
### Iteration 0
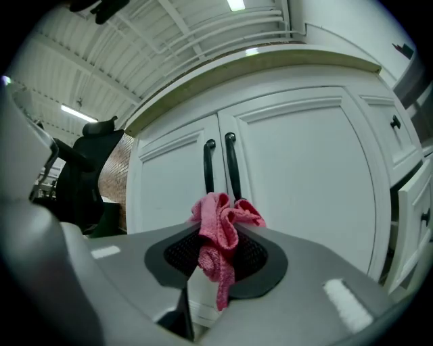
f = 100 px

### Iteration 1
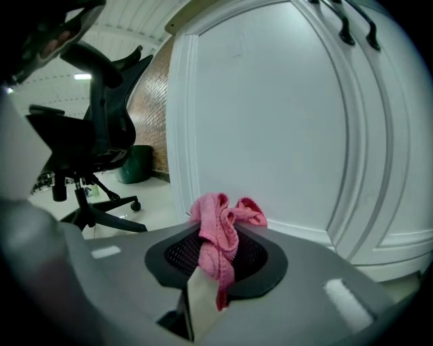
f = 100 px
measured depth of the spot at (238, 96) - 107 millimeters
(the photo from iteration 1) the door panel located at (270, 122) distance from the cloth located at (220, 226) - 115 millimeters
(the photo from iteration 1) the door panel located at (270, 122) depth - 92 millimeters
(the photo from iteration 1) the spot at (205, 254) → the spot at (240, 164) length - 102 millimeters
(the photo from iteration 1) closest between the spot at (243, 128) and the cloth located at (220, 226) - the cloth located at (220, 226)
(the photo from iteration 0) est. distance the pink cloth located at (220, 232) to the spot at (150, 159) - 262 millimeters
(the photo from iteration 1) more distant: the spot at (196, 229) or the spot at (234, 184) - the spot at (234, 184)
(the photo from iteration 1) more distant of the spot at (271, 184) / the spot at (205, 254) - the spot at (271, 184)
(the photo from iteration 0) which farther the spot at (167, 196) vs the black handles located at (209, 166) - the spot at (167, 196)
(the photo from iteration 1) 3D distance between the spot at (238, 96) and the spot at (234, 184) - 111 millimeters
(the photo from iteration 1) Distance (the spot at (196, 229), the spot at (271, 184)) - 89 millimeters
